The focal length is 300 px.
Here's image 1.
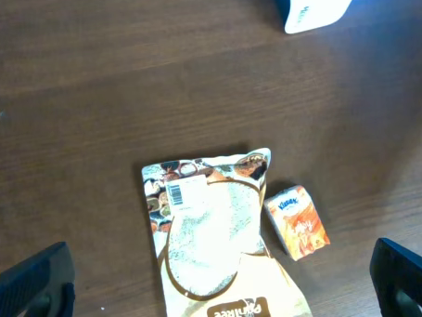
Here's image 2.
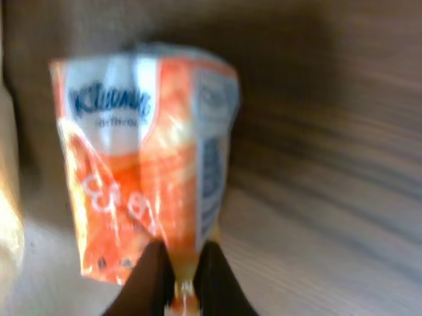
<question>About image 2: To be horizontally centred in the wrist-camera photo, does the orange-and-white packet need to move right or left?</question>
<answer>right</answer>
